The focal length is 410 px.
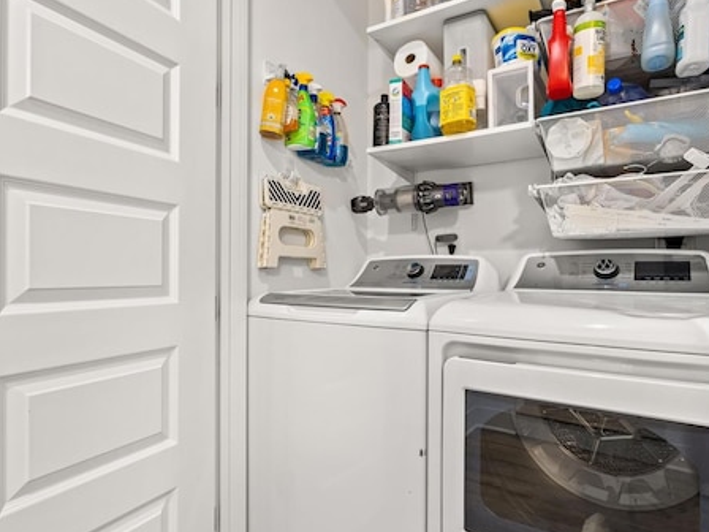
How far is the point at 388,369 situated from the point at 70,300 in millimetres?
753

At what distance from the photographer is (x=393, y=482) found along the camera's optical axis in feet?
3.26

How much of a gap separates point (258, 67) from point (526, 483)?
4.96 feet

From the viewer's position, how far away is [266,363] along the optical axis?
4.31 feet

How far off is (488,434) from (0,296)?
3.49 ft

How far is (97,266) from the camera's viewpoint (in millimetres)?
1075

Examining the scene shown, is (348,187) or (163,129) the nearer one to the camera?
(163,129)

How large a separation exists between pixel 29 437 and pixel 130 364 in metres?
0.24

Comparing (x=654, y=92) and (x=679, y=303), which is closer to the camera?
(x=679, y=303)

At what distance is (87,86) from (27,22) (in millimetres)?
142

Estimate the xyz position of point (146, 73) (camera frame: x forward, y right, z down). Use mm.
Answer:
(1187, -540, -508)

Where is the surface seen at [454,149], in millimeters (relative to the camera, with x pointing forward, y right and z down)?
(1558, 394, -444)

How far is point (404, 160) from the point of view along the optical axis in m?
1.75

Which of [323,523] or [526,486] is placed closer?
[526,486]

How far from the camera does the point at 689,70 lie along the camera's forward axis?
969 millimetres

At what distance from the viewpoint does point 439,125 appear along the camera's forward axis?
158cm

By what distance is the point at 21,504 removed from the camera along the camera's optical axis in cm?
95

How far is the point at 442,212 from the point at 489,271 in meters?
0.46

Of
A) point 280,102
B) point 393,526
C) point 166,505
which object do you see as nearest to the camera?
point 393,526

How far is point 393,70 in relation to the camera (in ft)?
6.62

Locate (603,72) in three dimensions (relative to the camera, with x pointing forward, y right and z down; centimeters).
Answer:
(110, 70, -54)

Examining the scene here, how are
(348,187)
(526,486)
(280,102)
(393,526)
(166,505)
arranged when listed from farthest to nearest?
(348,187) > (280,102) > (166,505) > (393,526) > (526,486)

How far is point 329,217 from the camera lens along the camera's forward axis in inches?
70.6
